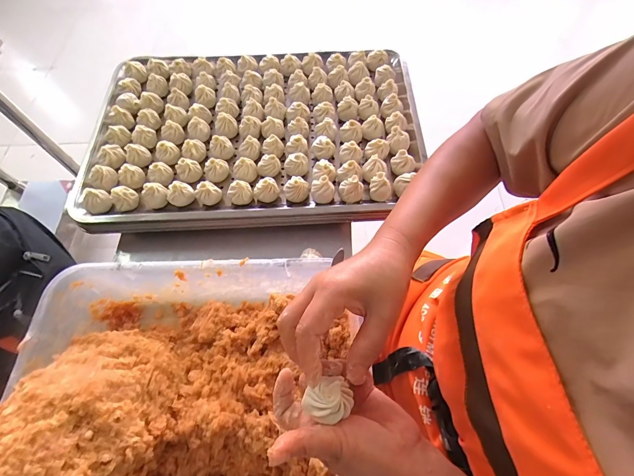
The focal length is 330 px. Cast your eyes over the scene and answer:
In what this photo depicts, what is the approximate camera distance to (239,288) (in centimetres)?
44.5

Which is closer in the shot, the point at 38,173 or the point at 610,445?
the point at 610,445

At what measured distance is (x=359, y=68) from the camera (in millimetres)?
631

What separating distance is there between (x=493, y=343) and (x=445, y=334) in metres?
0.09

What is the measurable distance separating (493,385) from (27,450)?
34.7cm

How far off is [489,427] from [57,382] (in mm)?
370

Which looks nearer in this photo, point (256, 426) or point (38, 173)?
point (256, 426)

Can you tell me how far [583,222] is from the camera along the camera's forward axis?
19.0 cm

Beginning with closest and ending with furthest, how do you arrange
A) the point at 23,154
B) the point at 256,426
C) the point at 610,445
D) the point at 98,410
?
the point at 610,445
the point at 98,410
the point at 256,426
the point at 23,154

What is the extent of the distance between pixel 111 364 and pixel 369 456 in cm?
28.5

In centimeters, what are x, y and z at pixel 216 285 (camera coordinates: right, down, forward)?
(-13.4, 6.4, 43.8)

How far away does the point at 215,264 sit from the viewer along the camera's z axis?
39.3 cm

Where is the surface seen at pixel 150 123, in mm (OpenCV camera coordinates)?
(-306, -210, 601)

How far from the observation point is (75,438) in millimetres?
281

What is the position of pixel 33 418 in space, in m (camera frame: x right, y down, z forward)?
(-0.234, 0.149, 0.270)

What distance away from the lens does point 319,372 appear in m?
0.23

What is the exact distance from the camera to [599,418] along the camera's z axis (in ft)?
0.60

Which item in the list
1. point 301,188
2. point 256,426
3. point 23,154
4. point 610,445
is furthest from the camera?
point 23,154

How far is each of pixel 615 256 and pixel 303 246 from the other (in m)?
0.43

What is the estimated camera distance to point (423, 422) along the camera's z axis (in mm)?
370

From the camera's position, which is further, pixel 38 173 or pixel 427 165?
pixel 38 173

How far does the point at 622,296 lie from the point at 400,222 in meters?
0.15

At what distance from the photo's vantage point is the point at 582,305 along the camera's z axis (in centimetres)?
19.3
